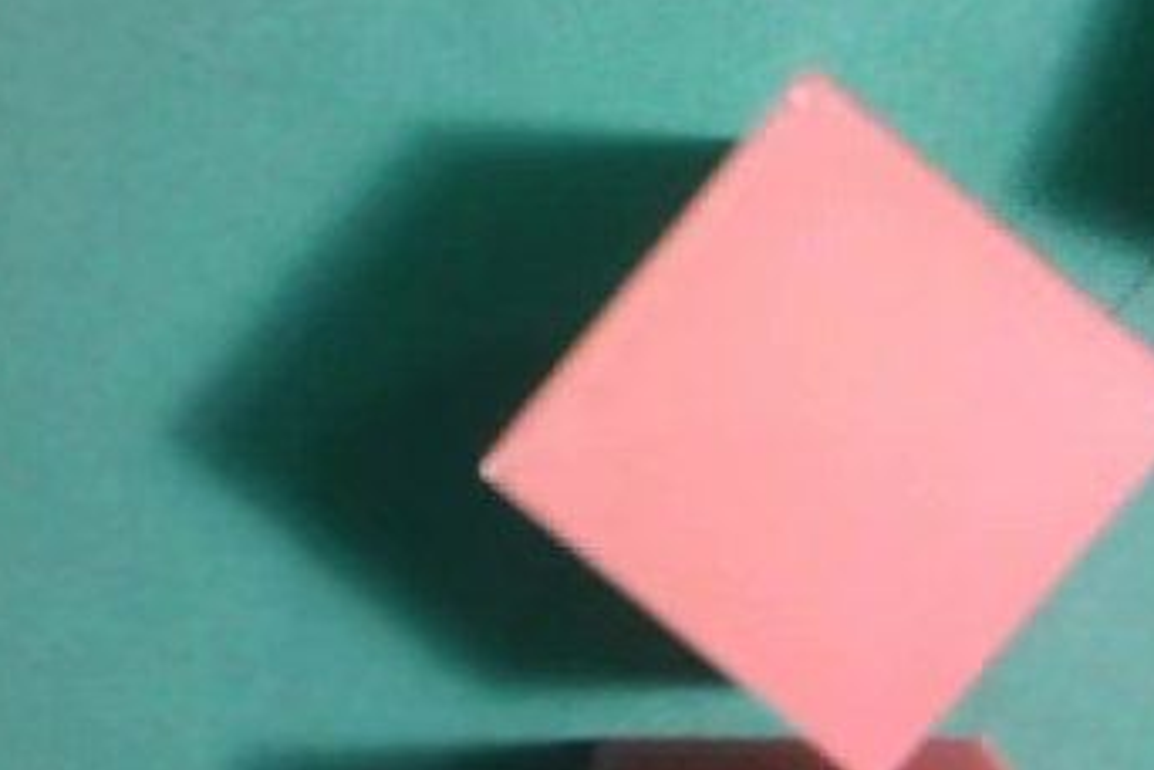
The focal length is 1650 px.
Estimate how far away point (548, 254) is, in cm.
12.7
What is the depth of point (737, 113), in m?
0.13
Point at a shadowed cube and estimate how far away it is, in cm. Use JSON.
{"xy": [845, 423], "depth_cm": 9.8}
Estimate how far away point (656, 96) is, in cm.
12.7
